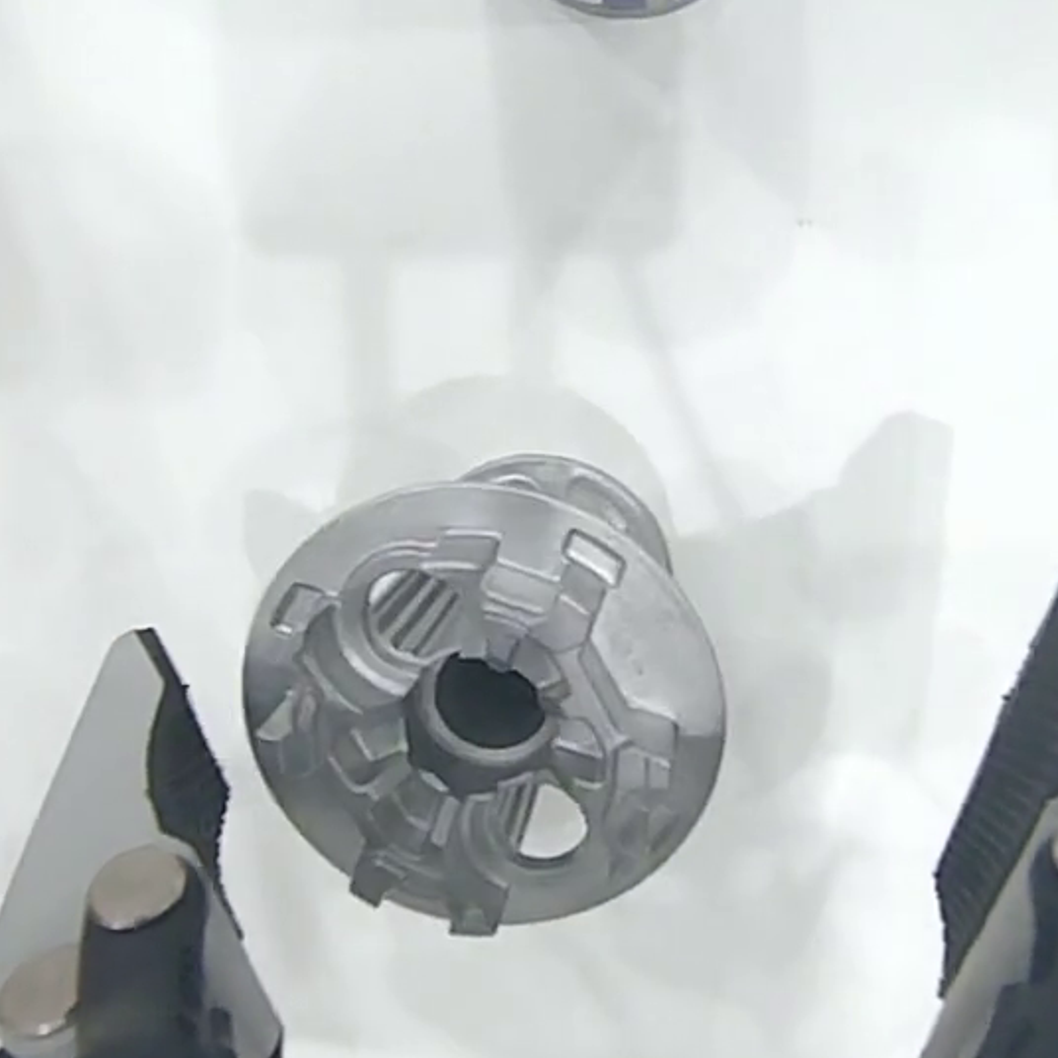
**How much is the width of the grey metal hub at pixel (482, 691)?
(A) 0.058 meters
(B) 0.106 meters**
(A)

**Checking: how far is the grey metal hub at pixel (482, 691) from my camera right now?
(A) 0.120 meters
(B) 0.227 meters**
(A)

